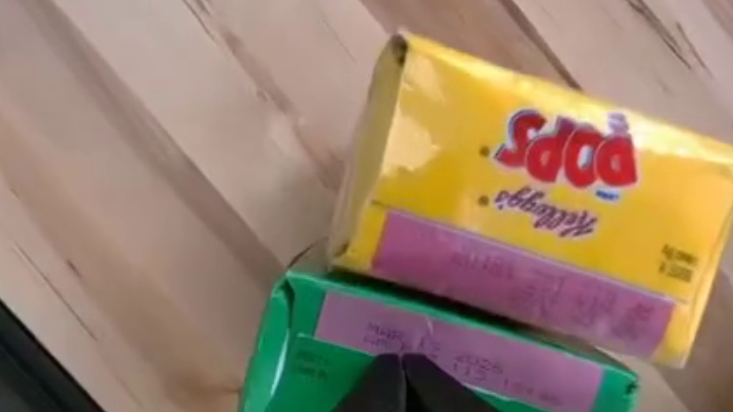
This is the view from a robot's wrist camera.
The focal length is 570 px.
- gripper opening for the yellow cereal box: 41 mm
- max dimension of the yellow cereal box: 70 mm
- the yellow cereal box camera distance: 100 mm
